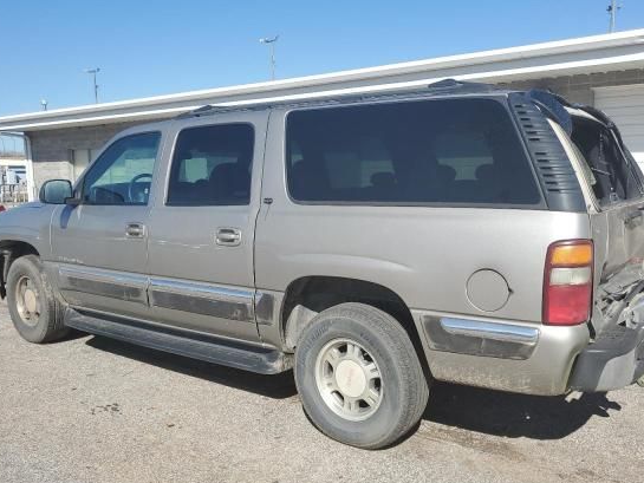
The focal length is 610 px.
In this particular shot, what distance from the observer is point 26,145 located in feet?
73.2

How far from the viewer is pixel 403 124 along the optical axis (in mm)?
3403

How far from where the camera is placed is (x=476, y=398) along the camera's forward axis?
4.19 m

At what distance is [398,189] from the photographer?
333 cm

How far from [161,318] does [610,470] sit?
3094 mm

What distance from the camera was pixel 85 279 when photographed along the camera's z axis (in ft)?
16.2

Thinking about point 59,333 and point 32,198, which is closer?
point 59,333

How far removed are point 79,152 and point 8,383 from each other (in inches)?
708

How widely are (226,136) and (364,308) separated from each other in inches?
63.2

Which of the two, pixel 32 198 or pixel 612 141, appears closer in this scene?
pixel 612 141

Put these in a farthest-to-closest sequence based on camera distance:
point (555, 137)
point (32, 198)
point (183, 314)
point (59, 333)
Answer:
1. point (32, 198)
2. point (59, 333)
3. point (183, 314)
4. point (555, 137)

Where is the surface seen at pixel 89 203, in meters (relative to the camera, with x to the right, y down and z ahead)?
(-1.87, -0.30, 4.96)

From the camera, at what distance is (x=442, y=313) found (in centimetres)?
309

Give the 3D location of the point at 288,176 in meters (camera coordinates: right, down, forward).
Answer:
(-0.20, -0.40, 3.78)

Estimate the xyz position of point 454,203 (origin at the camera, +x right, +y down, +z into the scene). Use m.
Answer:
(0.68, -0.19, 3.10)

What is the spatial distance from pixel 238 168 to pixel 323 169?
26.3 inches

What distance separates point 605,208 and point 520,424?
1490mm

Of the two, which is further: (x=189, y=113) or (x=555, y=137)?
(x=189, y=113)

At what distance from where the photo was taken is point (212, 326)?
416 centimetres

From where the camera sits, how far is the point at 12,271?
18.8ft

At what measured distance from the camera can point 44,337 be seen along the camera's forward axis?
18.2ft

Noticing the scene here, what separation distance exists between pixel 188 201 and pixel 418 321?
6.34 ft

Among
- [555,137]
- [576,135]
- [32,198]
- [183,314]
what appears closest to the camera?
[555,137]
